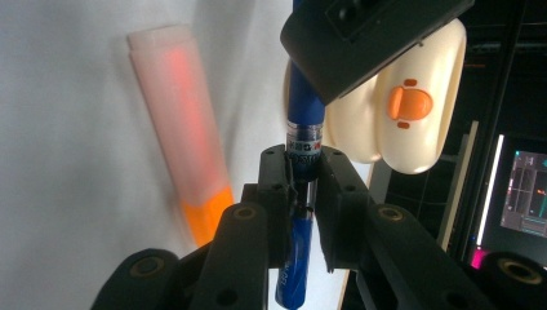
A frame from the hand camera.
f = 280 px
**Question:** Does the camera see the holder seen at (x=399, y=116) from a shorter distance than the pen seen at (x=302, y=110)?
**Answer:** no

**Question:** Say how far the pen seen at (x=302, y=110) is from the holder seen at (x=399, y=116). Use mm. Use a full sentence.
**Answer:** The real-world distance between the pen seen at (x=302, y=110) and the holder seen at (x=399, y=116) is approximately 94 mm.

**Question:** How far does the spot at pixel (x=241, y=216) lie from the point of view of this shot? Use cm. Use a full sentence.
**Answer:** The distance from the camera to the spot at pixel (x=241, y=216) is 7.1 cm.

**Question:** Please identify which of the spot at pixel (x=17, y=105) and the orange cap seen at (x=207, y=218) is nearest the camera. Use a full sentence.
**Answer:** Measured from the camera, the closer of the spot at pixel (x=17, y=105) and the orange cap seen at (x=207, y=218) is the spot at pixel (x=17, y=105).

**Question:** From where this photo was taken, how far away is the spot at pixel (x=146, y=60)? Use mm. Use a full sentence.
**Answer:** The z-distance from the camera to the spot at pixel (x=146, y=60) is 107 mm.

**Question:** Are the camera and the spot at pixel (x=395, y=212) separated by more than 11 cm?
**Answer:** no

